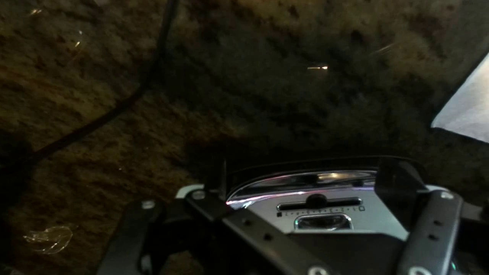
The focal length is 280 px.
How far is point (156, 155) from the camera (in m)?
0.239
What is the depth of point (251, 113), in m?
0.209
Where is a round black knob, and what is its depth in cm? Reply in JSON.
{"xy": [316, 201], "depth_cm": 18.7}
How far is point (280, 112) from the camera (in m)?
0.208
